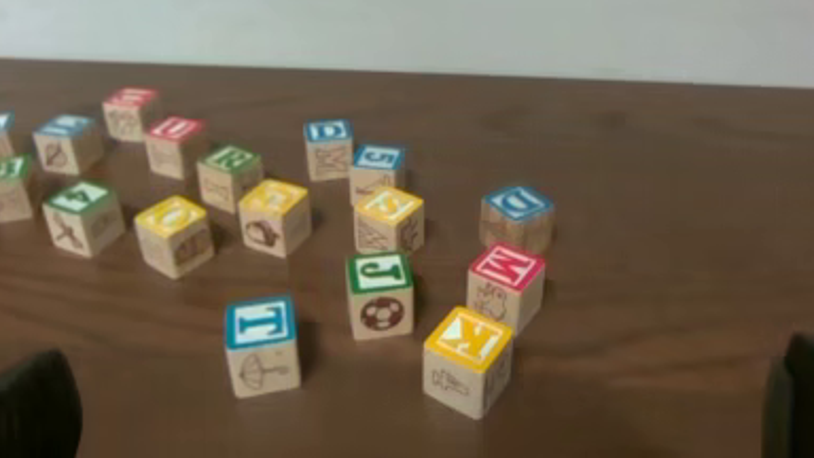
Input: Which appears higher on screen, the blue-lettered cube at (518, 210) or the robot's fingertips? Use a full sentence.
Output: The blue-lettered cube at (518, 210) is higher in the shot.
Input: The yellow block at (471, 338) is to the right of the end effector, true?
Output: yep
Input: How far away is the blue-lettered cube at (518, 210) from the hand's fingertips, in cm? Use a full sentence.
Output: The separation between the fingertips and the blue-lettered cube at (518, 210) measures 29.4 cm.
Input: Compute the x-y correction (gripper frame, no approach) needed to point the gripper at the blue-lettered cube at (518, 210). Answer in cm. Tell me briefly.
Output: Shift 5.6 cm right and 11.5 cm down.
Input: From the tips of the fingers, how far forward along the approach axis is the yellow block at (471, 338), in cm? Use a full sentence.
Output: The along-axis distance from the fingertips to the yellow block at (471, 338) works out to 16.8 cm.
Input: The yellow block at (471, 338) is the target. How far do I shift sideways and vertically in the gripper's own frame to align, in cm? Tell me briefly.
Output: Shift 2.4 cm right and 12.4 cm down.
